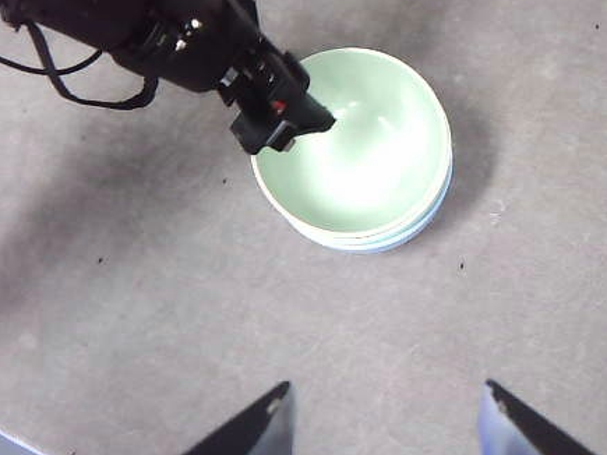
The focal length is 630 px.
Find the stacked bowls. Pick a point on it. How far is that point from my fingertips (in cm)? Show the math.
Where the fingertips would meet: pixel (388, 397), depth: about 13.4 cm
Stacked bowls: pixel (356, 152), depth: about 50.3 cm
Forward = object depth - fingertip depth = 50.3 - 13.4 = 36.9 cm
Right of the fingertips: about -2.6 cm
Down from the fingertips: about -12.4 cm
Total distance = sqrt(forward^2 + right^2 + down^2) = sqrt(36.9^2 + (-2.6)^2 + (-12.4)^2) = 39.0 cm
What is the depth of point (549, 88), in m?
0.518
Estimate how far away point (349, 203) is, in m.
0.497
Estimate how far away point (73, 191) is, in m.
0.546
